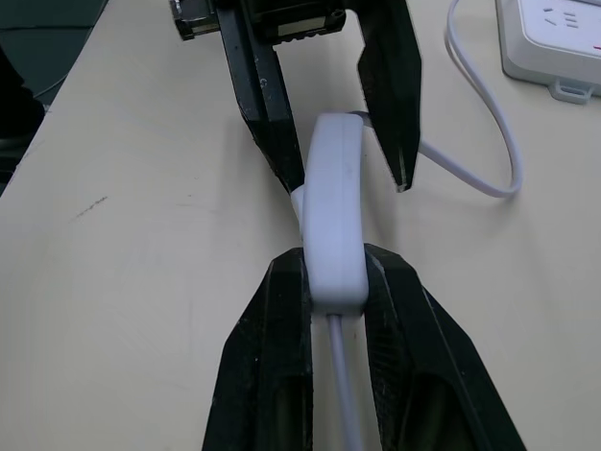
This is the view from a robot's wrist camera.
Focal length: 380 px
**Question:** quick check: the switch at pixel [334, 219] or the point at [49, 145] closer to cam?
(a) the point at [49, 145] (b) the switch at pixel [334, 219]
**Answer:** b

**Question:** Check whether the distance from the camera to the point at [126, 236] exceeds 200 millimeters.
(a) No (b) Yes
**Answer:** a

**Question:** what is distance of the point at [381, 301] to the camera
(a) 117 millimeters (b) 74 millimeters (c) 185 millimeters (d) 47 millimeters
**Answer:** b

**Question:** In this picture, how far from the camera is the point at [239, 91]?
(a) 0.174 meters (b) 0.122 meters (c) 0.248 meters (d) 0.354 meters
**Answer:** b

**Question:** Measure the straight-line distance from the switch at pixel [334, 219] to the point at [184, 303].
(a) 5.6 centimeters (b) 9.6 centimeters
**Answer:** b

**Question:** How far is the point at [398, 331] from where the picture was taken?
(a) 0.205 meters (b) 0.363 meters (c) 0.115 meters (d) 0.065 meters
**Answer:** d

